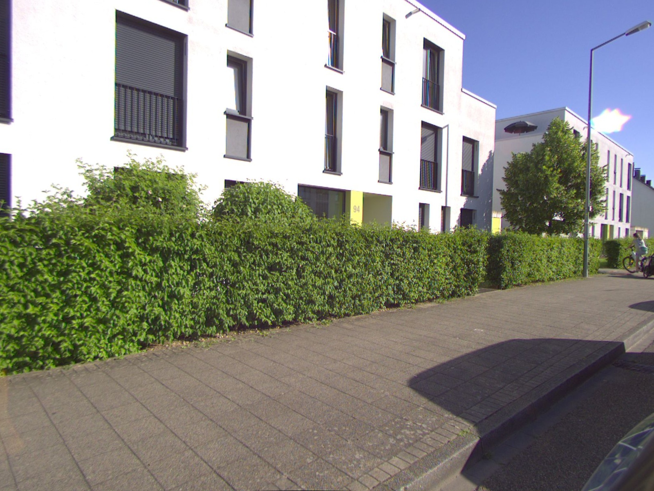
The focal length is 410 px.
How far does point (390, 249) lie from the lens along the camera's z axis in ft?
24.6

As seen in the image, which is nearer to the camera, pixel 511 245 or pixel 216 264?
pixel 216 264

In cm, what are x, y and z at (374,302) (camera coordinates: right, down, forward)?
(84, 97, 731)

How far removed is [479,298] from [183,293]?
676 cm

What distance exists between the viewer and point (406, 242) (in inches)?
306

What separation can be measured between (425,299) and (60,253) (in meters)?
6.91

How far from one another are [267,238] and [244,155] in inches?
179

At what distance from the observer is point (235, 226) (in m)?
5.25

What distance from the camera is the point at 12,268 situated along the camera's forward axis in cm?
361

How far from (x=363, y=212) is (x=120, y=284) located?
8.94 m

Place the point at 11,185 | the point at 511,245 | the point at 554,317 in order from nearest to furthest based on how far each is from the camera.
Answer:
1. the point at 11,185
2. the point at 554,317
3. the point at 511,245

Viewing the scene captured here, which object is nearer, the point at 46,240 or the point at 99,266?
the point at 46,240

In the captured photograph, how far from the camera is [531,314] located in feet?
24.9

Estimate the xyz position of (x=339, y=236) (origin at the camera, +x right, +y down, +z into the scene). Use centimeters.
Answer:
(20, -14, 658)

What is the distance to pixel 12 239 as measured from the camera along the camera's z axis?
363 cm

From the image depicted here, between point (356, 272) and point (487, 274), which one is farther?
point (487, 274)

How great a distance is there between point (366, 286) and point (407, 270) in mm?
1241

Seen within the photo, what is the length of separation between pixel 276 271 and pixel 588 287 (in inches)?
396

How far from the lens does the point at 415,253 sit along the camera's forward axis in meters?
7.98

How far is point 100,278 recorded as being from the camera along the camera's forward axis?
409cm

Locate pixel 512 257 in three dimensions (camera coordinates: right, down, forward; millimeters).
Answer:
(5076, 308, 11416)

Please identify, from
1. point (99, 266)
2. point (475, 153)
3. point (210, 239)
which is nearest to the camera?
point (99, 266)

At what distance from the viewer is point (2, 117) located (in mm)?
6198
